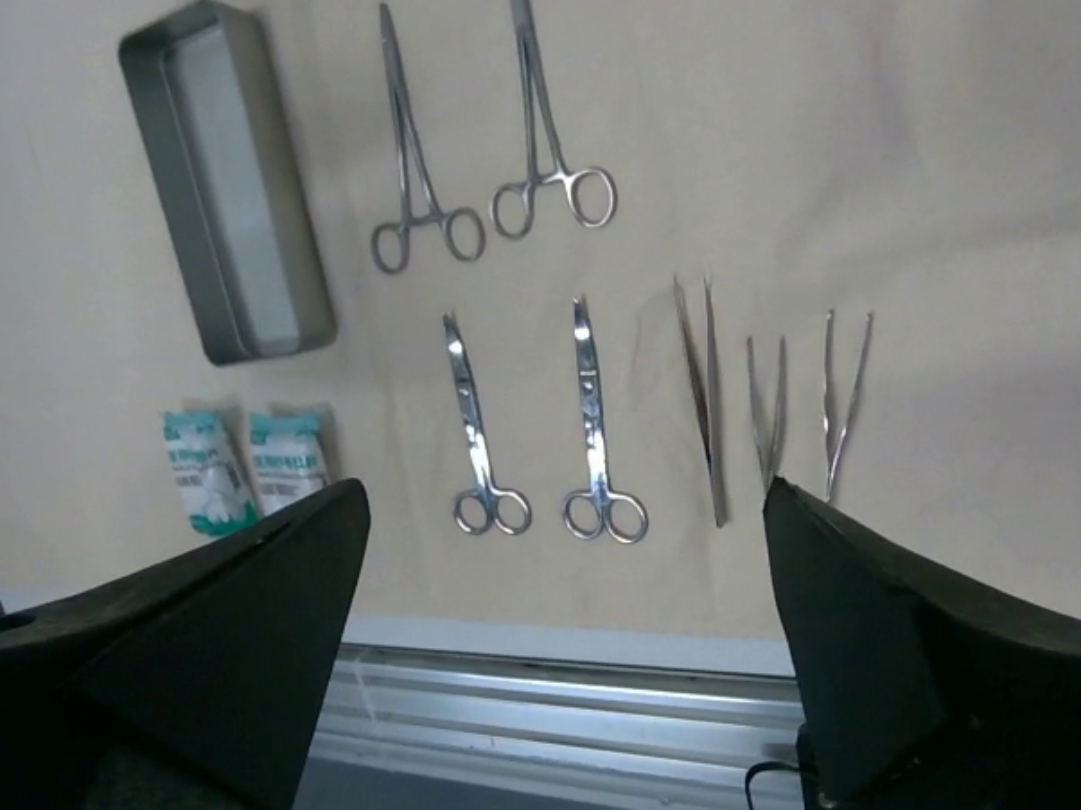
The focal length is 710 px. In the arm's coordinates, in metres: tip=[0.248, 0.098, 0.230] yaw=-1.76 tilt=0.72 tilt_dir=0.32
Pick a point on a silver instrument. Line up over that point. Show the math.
Silver instrument: at (532, 76)
Where the gripper would land: (759, 343)
Gap right in the picture ~ -0.119 m
Gap up in the picture ~ 0.127 m
Picture right, in the arm's axes = (cos(yaw), sin(yaw)) = (cos(-1.76), sin(-1.76)) = (-0.188, -0.982)
Picture up, in the arm's axes = (-sin(yaw), cos(yaw)) = (0.982, -0.188)
Move = gap right * picture right + gap up * picture up = -0.119 * (-0.188, -0.982) + 0.127 * (0.982, -0.188) = (0.147, 0.093) m
New position = tip + move = (0.248, 0.098) + (0.147, 0.093) = (0.395, 0.191) m
Length of the move = sqrt(0.147**2 + 0.093**2) = 0.174 m
Lined up before the move (within 0.02 m)? 0.174 >= 0.02, so no
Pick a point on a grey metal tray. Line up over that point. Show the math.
Grey metal tray: at (198, 67)
Where the gripper would land: (759, 343)
Gap right in the picture ~ -0.347 m
Gap up in the picture ~ 0.149 m
Picture right, in the arm's axes = (cos(yaw), sin(yaw)) = (cos(-1.76), sin(-1.76)) = (-0.188, -0.982)
Picture up, in the arm's axes = (-sin(yaw), cos(yaw)) = (0.982, -0.188)
Move = gap right * picture right + gap up * picture up = -0.347 * (-0.188, -0.982) + 0.149 * (0.982, -0.188) = (0.212, 0.313) m
New position = tip + move = (0.248, 0.098) + (0.212, 0.313) = (0.460, 0.411) m
Length of the move = sqrt(0.212**2 + 0.313**2) = 0.378 m
Lined up before the move (within 0.02 m)? 0.378 >= 0.02, so no
